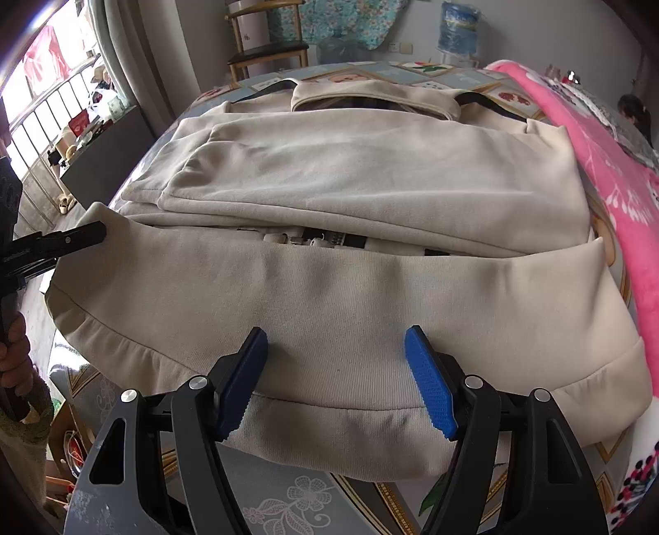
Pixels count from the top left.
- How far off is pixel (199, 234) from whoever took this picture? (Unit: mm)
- 161 mm
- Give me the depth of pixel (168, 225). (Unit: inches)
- 6.9 in
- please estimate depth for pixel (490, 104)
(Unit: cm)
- 22.8 cm
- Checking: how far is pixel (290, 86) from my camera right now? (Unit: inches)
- 10.7 in
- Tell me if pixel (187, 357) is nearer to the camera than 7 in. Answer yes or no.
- yes
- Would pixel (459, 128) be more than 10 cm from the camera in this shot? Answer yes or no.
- yes
